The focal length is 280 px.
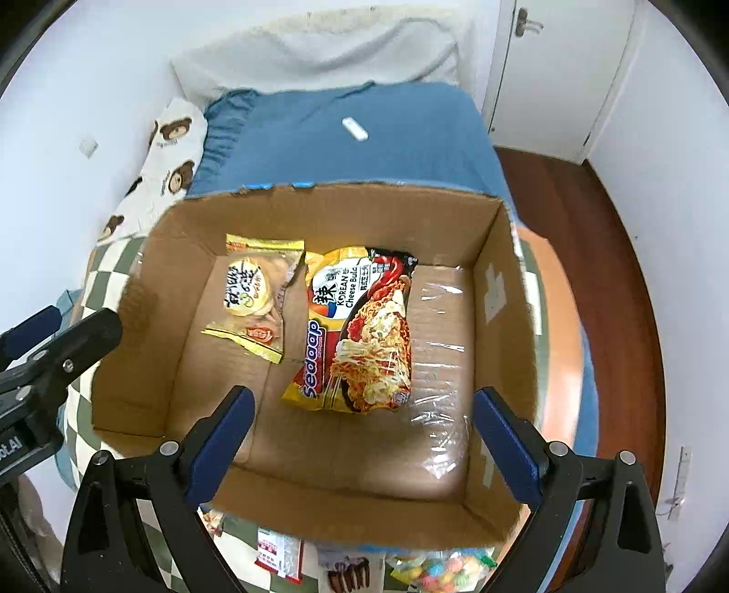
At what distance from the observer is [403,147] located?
0.89 m

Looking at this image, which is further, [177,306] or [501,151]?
[501,151]

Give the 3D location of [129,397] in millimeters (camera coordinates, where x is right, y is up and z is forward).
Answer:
(-237, -93, 204)

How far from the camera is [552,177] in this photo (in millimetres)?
1415

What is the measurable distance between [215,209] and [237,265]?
64mm

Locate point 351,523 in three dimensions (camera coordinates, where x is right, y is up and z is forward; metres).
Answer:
(-0.006, -0.155, 0.156)

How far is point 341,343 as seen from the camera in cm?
25.4

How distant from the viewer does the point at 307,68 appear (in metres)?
0.99

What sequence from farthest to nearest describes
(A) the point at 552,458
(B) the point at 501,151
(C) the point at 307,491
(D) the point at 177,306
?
(B) the point at 501,151
(D) the point at 177,306
(C) the point at 307,491
(A) the point at 552,458

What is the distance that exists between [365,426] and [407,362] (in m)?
0.07

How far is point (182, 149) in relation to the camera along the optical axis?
0.88 metres

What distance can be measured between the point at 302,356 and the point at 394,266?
0.431 feet

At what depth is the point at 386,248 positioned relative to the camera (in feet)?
0.93

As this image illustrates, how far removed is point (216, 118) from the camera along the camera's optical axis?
1028mm

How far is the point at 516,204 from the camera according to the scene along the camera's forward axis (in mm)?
1342

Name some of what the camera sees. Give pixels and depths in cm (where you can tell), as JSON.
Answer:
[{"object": "yellow snack packet", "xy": [251, 297], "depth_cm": 26.5}, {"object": "open cardboard box", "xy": [501, 292]}, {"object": "Sedaap noodle packet", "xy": [360, 329], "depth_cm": 25.4}]

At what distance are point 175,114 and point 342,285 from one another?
1340mm

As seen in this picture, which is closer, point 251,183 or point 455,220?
point 455,220
